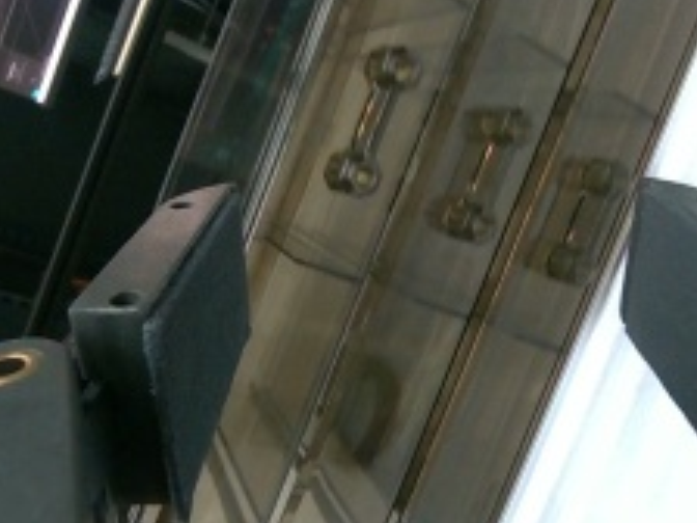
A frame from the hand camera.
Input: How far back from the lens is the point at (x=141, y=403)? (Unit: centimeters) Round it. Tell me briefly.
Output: Looks like 8 cm.
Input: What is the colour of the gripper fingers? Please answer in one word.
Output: Black
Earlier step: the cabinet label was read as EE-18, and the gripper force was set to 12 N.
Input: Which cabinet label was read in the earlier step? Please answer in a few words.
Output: EE-18
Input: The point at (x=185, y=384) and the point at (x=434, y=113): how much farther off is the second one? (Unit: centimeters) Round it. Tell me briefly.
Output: Something like 8 cm.
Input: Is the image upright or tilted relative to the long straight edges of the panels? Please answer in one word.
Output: Tilted
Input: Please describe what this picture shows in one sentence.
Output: A tilted view from between dark gripper fingers shows transparent or reflective panels in which several dumbbell-shaped objects are visible, with a bright white area at the lower right.
